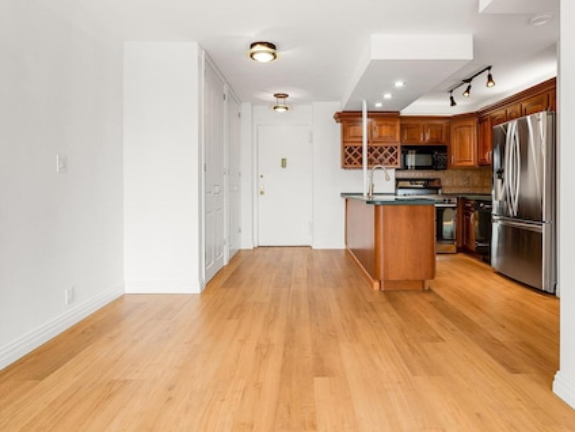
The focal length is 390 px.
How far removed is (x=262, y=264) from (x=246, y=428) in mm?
3645

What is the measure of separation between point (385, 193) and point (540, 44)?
3.20 m

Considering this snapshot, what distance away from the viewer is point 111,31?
3.48 meters

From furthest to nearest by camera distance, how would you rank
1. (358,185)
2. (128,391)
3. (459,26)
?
(358,185), (459,26), (128,391)

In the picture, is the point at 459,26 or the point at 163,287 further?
the point at 163,287

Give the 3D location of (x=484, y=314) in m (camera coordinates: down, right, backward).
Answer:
(0.79, 1.61, -3.15)

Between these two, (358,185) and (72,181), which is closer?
(72,181)

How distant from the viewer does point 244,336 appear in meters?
2.78

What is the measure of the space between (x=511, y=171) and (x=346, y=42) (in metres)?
2.32

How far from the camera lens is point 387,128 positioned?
5967 millimetres

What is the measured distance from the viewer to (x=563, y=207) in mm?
1836

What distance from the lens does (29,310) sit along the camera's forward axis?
262cm

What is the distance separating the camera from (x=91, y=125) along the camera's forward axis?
10.8 feet

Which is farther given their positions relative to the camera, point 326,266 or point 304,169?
point 304,169

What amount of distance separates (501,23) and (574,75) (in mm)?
1795

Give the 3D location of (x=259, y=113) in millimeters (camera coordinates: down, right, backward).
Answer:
(-1740, -452, -6540)

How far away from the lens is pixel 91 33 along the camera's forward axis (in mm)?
3216

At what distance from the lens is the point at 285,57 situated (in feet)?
13.3

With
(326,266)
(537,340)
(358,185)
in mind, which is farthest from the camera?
(358,185)

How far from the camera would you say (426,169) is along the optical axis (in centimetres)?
645

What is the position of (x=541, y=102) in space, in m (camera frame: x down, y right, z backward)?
(-1.23, 2.76, -4.01)

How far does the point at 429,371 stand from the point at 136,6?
3.25m

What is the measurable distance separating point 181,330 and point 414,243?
7.51 ft
